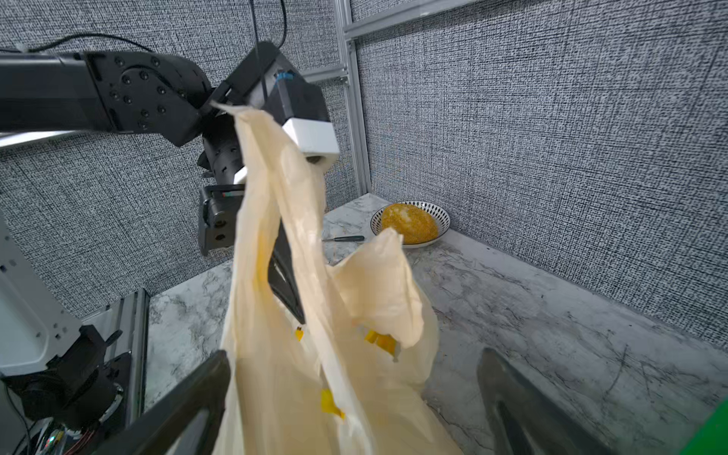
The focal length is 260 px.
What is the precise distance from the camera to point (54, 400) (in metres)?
0.345

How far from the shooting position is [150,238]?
0.677 metres

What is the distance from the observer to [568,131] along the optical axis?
430 millimetres

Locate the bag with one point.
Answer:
[275, 393]

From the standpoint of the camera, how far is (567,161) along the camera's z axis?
1.471 ft

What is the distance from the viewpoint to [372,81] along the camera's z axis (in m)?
0.785

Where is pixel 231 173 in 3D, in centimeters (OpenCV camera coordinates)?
(-10.8, -3.9, 22.1)

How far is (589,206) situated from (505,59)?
0.941 ft

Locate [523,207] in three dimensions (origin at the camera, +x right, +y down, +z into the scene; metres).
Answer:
(0.359, -0.028, 0.540)

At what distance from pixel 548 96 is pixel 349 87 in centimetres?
56.5

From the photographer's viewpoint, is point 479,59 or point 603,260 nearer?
point 603,260

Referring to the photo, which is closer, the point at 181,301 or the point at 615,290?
the point at 615,290

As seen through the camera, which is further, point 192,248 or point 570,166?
point 192,248

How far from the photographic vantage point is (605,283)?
461mm

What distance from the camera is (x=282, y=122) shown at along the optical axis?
0.476 feet

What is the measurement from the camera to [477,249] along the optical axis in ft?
2.011

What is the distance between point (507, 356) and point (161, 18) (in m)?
0.912

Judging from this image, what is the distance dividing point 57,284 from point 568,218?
1.121 m
